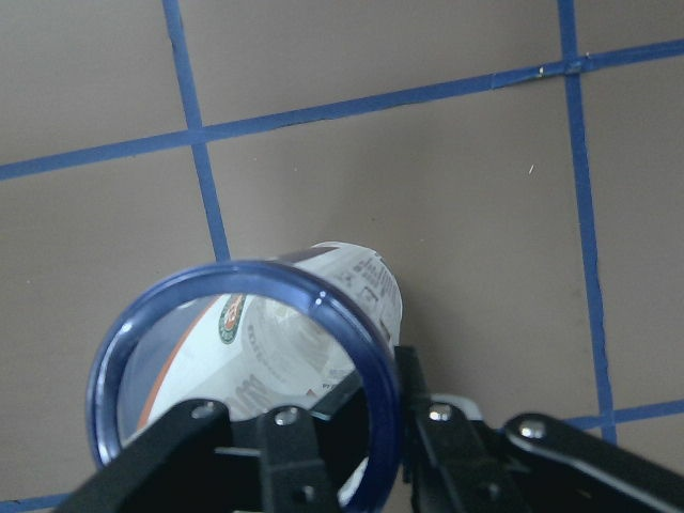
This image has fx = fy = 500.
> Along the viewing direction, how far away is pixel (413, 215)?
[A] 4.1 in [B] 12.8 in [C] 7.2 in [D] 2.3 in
B
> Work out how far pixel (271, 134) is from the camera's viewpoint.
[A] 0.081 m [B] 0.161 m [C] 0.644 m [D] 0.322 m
D
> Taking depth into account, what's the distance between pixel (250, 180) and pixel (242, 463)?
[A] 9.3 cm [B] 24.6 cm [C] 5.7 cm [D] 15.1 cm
B
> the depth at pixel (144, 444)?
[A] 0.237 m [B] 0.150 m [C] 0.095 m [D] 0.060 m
C
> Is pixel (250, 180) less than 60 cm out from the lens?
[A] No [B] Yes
B
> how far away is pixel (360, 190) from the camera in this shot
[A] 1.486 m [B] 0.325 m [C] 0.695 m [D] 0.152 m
B
